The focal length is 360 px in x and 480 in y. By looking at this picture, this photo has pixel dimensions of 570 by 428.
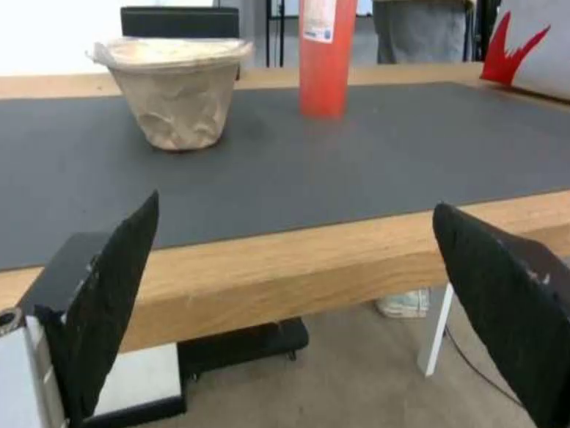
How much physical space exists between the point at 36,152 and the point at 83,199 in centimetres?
11.7

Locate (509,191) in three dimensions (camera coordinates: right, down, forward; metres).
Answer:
(0.173, -0.013, 0.282)

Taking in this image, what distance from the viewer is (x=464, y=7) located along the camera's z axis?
112.5 centimetres

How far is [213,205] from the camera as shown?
0.25m

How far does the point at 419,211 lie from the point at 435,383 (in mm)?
1120

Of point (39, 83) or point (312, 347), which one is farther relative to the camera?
point (312, 347)

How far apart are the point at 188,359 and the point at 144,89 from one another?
103.6 centimetres

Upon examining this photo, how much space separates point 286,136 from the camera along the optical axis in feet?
1.24

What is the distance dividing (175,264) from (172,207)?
5.8 centimetres

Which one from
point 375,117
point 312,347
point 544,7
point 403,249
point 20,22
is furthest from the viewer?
point 312,347

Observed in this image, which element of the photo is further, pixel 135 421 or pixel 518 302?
pixel 135 421

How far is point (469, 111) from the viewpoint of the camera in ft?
1.60

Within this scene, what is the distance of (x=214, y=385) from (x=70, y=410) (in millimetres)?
1153

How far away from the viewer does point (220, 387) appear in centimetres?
114.2

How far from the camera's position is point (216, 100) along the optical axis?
308 mm

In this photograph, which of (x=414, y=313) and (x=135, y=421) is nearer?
(x=135, y=421)

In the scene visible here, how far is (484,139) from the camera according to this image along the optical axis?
0.39 m

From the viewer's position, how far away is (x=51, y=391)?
0.239 feet

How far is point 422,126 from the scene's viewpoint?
0.42 meters

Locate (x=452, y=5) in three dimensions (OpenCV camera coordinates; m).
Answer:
(0.516, -0.481, 1.115)

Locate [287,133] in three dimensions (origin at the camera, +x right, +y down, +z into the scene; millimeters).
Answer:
(3, -64, 383)

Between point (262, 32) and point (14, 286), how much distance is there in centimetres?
277.8

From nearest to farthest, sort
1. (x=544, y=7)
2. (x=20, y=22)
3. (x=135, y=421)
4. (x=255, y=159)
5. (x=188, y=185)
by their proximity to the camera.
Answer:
(x=188, y=185)
(x=255, y=159)
(x=544, y=7)
(x=20, y=22)
(x=135, y=421)
